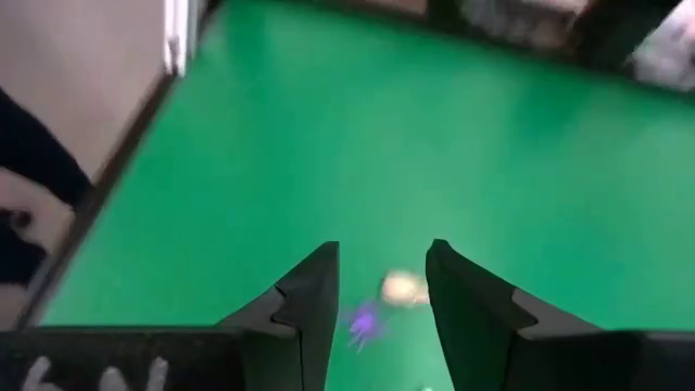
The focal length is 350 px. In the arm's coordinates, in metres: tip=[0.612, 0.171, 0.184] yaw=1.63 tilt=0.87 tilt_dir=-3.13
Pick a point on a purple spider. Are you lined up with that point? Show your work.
Purple spider: at (364, 324)
Going straight down, the gripper lands at: (351, 328)
Gap right in the image ~ 0.008 m
Gap up in the image ~ 0.004 m
Image right, in the arm's axes = (cos(yaw), sin(yaw)) = (cos(1.63), sin(1.63)) = (-0.059, 0.998)
Image up, in the arm's axes = (-sin(yaw), cos(yaw)) = (-0.998, -0.059)
Move = gap right * image right + gap up * image up = 0.008 * (-0.059, 0.998) + 0.004 * (-0.998, -0.059) = (-0.004, 0.008) m
Target = tip + move = (0.612, 0.171) + (-0.004, 0.008) = (0.608, 0.179) m
Distance to move = sqrt((-0.004)**2 + 0.008**2) = 0.009 m
Lined up (within 0.02 m)? 0.009 < 0.02, so yes
